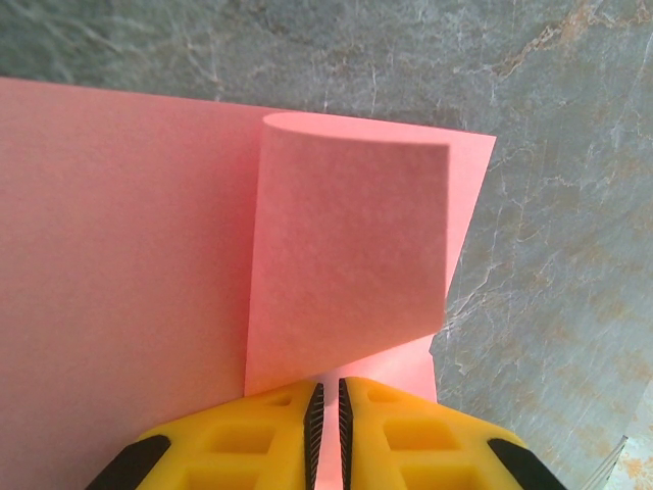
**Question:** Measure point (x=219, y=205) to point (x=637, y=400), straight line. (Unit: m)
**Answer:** About 0.645 m

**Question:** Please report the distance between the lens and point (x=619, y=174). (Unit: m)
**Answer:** About 0.173 m

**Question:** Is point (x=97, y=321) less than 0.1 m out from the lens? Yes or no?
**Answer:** Yes

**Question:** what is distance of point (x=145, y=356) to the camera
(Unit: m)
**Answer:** About 0.063 m

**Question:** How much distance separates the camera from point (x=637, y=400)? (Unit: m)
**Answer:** About 0.508 m

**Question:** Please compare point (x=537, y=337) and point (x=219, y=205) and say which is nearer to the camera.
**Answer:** Point (x=219, y=205)

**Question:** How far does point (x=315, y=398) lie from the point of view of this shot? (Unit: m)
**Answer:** About 0.078 m

